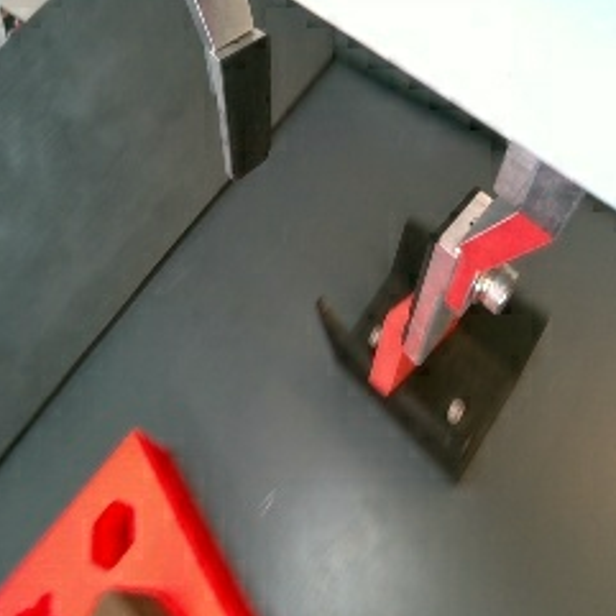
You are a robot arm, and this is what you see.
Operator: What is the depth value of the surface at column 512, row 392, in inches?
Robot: 12 inches from the camera.
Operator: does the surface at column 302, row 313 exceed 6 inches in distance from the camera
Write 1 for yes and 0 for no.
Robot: 1
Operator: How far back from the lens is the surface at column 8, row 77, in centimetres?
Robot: The depth is 37 centimetres.
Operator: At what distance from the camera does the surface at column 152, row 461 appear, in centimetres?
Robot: About 30 centimetres.
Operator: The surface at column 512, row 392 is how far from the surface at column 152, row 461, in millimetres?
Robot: I get 276 millimetres.
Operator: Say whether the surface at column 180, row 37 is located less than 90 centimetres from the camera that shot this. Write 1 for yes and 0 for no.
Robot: 1
